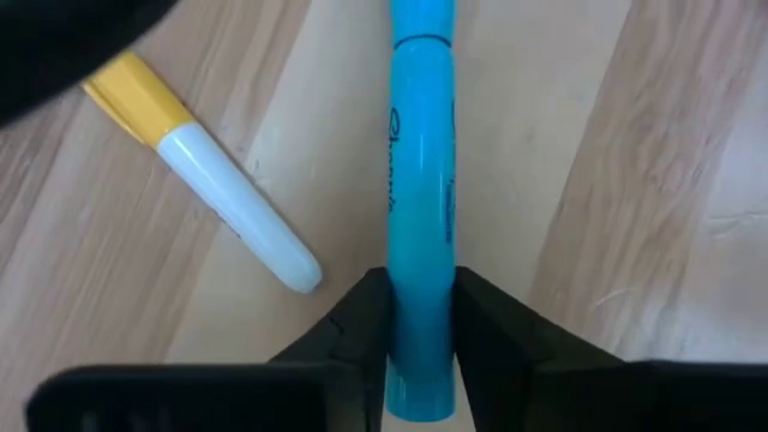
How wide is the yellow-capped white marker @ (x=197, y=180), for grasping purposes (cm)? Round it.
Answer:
Roughly 1 centimetre.
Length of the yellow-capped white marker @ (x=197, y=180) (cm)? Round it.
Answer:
Probably 7 centimetres.
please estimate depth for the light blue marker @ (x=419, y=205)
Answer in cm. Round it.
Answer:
The light blue marker @ (x=419, y=205) sits about 9 centimetres away.
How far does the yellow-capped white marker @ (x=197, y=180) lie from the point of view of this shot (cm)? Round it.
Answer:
Close to 9 centimetres.
